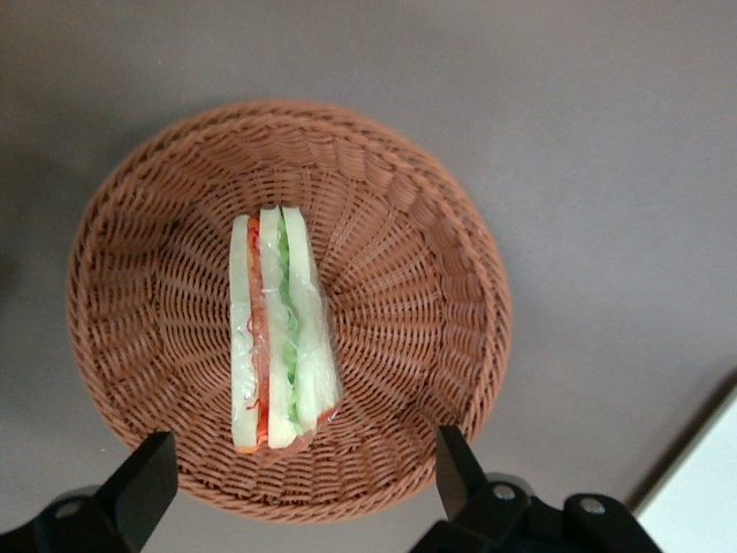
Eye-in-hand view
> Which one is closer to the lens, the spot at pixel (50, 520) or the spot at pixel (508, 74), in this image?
The spot at pixel (50, 520), it seems.
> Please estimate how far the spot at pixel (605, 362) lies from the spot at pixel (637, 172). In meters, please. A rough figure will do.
That's roughly 0.15 metres.
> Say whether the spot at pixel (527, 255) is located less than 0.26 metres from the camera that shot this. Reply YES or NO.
NO
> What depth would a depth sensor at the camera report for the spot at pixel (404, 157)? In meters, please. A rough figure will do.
0.26 metres.
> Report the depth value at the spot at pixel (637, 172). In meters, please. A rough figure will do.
Close to 0.32 metres.
